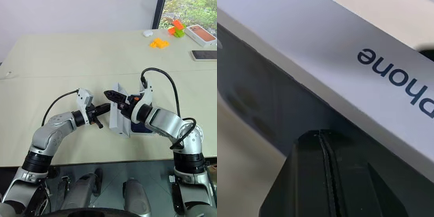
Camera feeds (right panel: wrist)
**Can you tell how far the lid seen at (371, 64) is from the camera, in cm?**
8.8 cm

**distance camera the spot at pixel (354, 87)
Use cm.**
8.4 cm

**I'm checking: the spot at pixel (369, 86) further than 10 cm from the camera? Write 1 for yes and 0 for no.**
0

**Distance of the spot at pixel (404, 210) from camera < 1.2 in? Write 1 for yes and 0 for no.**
0

